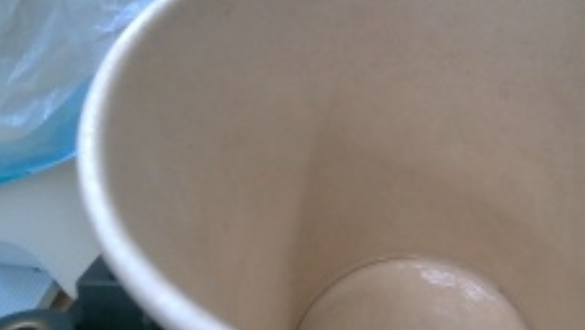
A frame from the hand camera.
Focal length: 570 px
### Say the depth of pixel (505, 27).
Approximately 9.1 cm

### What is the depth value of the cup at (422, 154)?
Approximately 12.3 cm

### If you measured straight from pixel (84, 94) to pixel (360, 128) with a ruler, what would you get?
Approximately 17.7 cm

